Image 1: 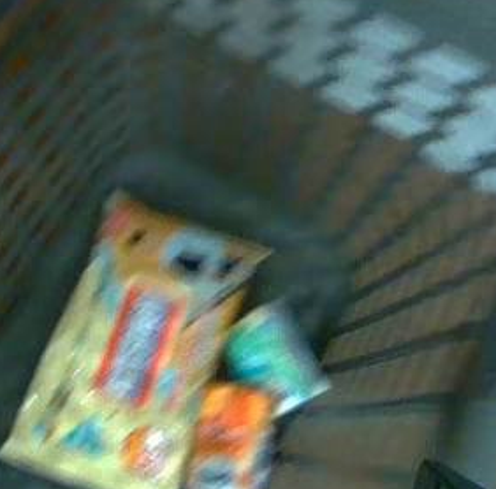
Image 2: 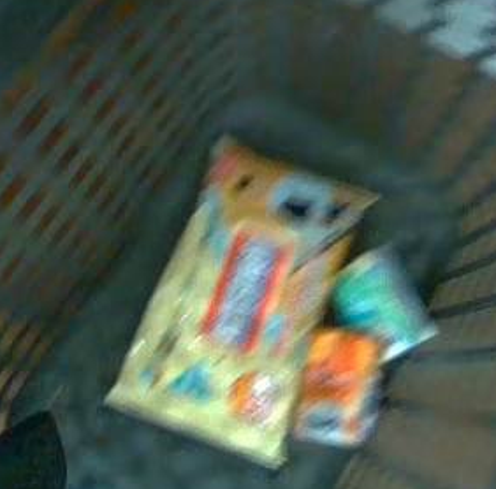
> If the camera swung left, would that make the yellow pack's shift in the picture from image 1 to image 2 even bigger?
yes
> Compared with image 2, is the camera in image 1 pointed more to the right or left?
right
